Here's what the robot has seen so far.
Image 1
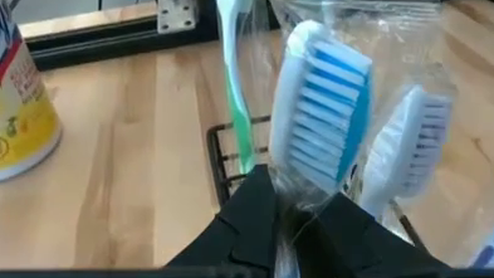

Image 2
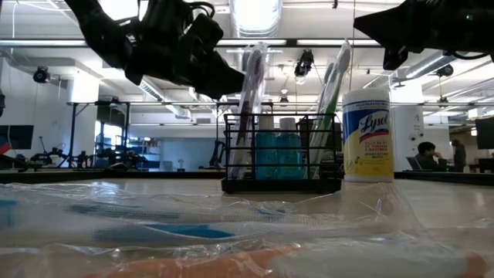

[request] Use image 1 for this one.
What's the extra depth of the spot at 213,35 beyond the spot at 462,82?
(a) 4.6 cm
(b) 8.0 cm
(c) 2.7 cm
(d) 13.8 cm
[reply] d
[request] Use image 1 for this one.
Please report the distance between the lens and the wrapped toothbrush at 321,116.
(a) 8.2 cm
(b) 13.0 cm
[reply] a
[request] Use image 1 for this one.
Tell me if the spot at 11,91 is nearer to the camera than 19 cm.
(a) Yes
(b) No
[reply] b
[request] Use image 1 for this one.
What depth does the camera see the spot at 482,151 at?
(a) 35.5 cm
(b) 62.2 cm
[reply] a
